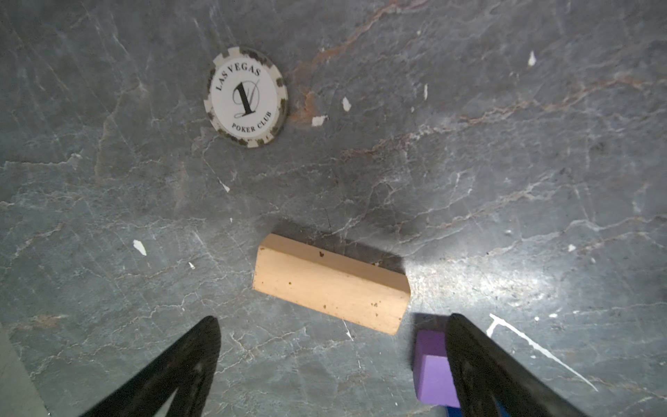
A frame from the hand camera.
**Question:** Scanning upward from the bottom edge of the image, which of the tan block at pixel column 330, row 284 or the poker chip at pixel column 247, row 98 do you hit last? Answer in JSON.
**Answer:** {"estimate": "the poker chip"}

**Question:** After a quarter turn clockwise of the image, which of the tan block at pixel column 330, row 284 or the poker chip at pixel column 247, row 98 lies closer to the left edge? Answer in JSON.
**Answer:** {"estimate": "the tan block"}

